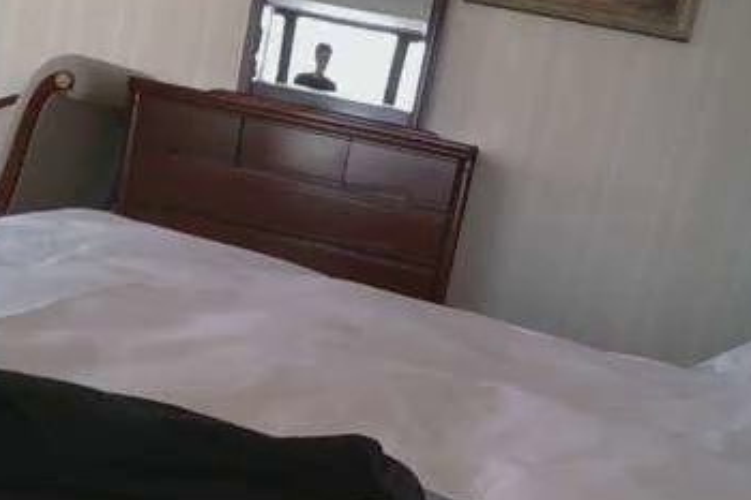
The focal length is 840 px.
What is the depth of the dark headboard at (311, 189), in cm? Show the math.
Actual size ≈ 111.6 cm
Edges: (127, 148), (460, 223)
Size in pixels = √((460 - 127)² + (223 - 148)²) = 341 px
Depth = focal length × actual size / size in pixels = 840 × 111.6 / 341 = 274.9 cm
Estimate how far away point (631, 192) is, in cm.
301.0
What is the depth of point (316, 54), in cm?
305.5
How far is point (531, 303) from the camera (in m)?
3.135
